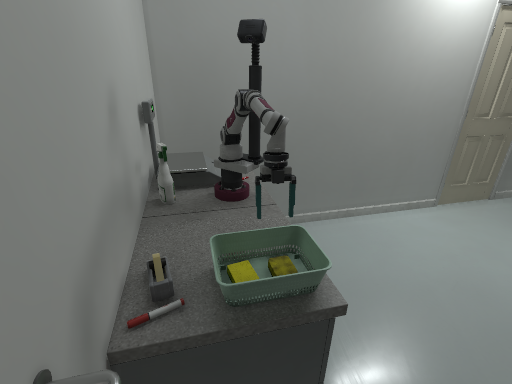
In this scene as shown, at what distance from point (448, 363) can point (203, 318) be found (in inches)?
60.70

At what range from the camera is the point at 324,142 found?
8.255 feet

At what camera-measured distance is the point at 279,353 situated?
2.368 ft

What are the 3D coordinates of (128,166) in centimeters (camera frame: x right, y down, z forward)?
(-45.0, -9.0, 95.9)

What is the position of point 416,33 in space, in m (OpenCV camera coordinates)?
(1.370, -1.353, 2.318)

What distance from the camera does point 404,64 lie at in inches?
94.62

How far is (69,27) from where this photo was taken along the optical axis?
544 millimetres

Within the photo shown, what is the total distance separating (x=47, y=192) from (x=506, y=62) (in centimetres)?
379.6

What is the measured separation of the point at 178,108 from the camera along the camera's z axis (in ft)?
6.865

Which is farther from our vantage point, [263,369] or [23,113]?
[263,369]

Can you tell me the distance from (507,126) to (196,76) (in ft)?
11.019

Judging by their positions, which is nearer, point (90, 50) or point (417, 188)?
point (90, 50)

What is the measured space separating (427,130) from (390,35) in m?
1.035

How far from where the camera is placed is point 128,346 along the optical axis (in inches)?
23.38

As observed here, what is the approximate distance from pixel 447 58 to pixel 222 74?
2.073 m

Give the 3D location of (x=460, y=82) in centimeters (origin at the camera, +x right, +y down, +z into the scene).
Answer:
(197.1, -105.6, 261.8)

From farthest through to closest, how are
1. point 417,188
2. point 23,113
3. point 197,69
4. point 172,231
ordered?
point 417,188 > point 197,69 > point 172,231 > point 23,113

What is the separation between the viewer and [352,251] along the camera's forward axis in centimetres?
236.8

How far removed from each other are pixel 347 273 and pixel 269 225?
1327 millimetres

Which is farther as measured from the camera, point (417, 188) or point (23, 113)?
point (417, 188)

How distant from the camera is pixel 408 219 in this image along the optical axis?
9.520 ft

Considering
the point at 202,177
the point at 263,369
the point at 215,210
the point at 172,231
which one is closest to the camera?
the point at 263,369

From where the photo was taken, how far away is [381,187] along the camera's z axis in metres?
2.895
